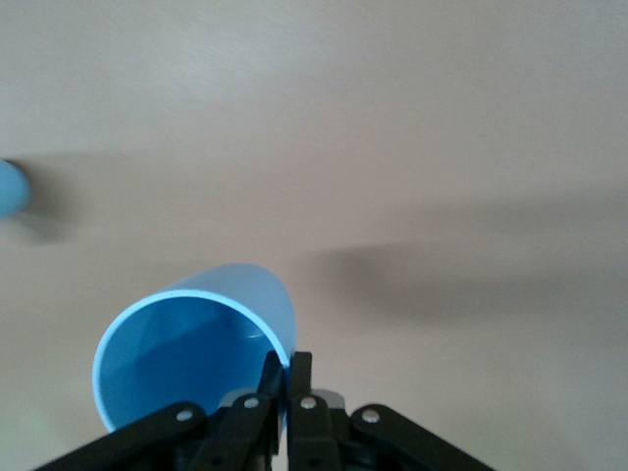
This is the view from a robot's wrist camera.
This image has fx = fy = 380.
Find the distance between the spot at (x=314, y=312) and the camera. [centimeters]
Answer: Around 38.3 centimeters.
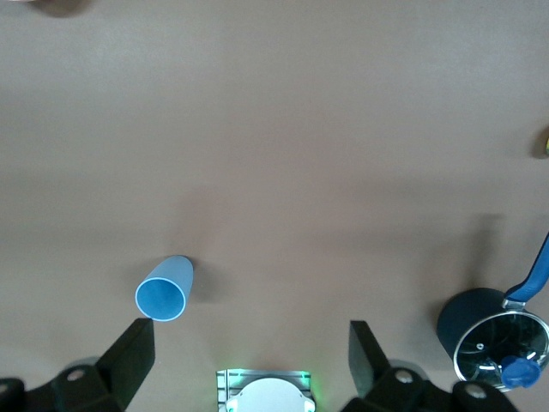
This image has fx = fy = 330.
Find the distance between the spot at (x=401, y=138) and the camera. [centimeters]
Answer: Around 53.6 centimeters.
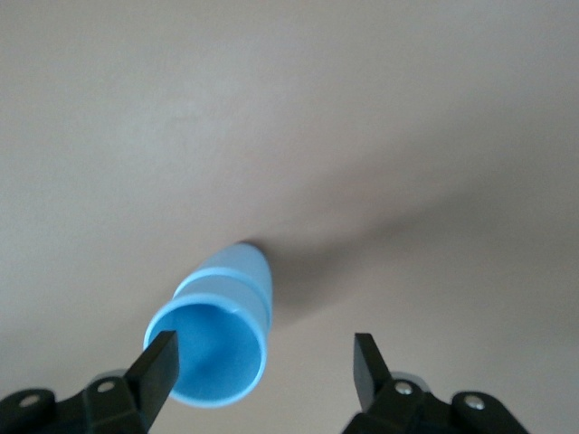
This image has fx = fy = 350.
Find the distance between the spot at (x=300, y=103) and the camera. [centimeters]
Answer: Around 33.3 centimeters.
